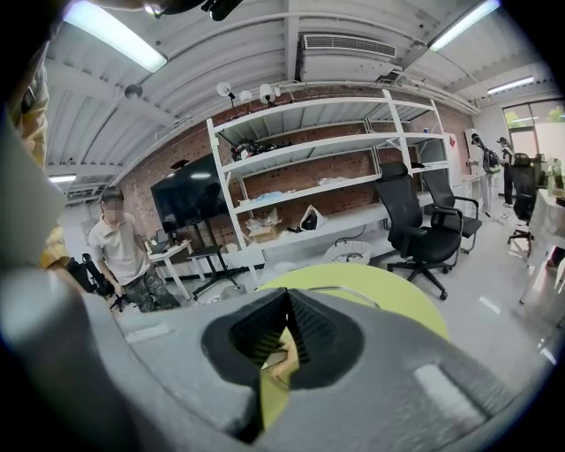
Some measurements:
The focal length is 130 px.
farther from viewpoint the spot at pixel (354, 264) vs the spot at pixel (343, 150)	the spot at pixel (343, 150)
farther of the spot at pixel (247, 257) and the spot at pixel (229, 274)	the spot at pixel (229, 274)
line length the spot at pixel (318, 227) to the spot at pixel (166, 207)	2.06 meters
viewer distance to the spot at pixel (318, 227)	1.39 meters
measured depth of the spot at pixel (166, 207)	1.53 meters
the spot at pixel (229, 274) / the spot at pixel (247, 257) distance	0.78 meters
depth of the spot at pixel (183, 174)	1.40 meters
